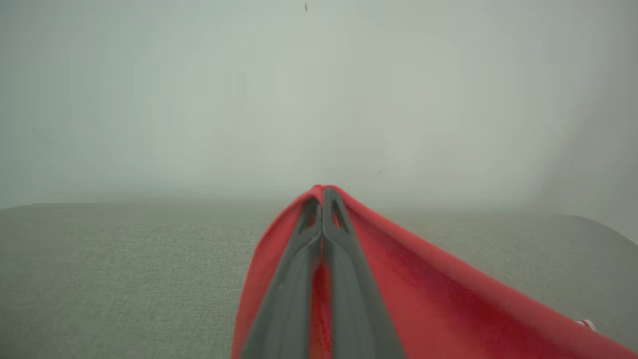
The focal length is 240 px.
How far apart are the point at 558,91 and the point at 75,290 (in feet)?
2.505

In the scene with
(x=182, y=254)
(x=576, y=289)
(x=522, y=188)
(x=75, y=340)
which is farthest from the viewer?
(x=522, y=188)

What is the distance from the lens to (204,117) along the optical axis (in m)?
0.394

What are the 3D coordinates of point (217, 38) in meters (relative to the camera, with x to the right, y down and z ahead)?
(-0.145, -0.214, 0.335)

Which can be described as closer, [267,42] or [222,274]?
[222,274]

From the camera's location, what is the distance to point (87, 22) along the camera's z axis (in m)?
0.303

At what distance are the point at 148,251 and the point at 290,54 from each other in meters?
0.319

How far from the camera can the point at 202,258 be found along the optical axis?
245 mm

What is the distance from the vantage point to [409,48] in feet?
1.215

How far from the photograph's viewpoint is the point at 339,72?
379 millimetres

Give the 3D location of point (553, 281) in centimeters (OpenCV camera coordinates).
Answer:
(29.9, 11.9, 29.2)

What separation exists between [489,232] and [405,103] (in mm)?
251

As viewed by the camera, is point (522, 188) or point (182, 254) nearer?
point (182, 254)

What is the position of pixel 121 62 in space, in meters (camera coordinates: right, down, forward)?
(-0.288, -0.184, 0.336)

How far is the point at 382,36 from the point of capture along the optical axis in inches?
14.05

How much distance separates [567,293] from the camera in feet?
0.905

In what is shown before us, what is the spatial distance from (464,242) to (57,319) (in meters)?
0.447

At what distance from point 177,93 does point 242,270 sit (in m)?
0.302

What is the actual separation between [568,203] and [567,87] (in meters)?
0.361

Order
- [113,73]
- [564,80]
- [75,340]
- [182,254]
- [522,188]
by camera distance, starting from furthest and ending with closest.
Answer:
[522,188] → [564,80] → [113,73] → [182,254] → [75,340]

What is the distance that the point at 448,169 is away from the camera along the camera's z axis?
0.510 metres

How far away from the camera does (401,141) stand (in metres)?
0.460

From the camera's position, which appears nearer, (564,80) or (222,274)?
(222,274)
